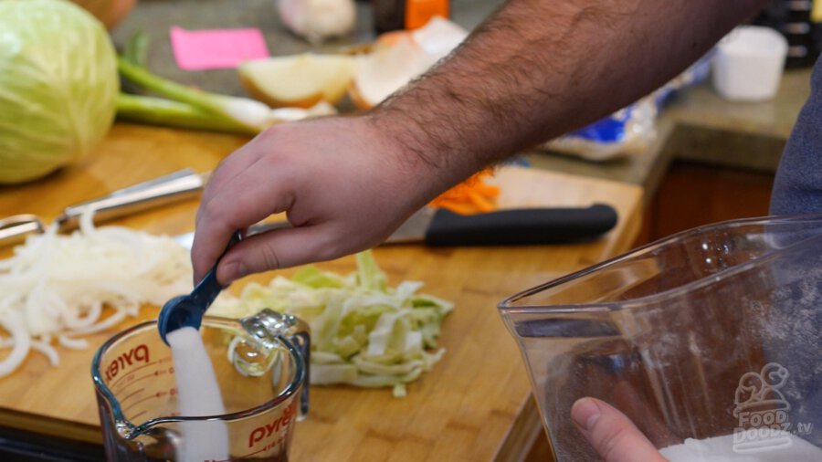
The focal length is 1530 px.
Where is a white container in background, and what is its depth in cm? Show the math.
Pixel: (749, 63)
Edge pixels: (725, 98), (774, 30)
Size in the image = √((774 - 725)² + (98 - 30)²) = 84 px
Actual size ≈ 7.3 cm
Distance = focal length × actual size / size in the image = 1530 × 7.3 / 84 = 133.0 cm
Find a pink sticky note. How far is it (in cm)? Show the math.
Pixel: (216, 47)
Edge pixels: (172, 48), (266, 47)
Size in the image = √((266 - 172)² + (48 - 47)²) = 94 px
Actual size ≈ 8.5 cm
Distance = focal length × actual size / size in the image = 1530 × 8.5 / 94 = 138.4 cm
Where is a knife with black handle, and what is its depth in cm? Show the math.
Pixel: (506, 225)
Edge pixels: (391, 235), (616, 222)
Size in the image = √((616 - 391)² + (235 - 222)²) = 225 px
Actual size ≈ 15.3 cm
Distance = focal length × actual size / size in the image = 1530 × 15.3 / 225 = 104.0 cm
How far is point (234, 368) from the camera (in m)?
0.85
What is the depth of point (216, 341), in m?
0.85
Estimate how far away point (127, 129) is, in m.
1.22
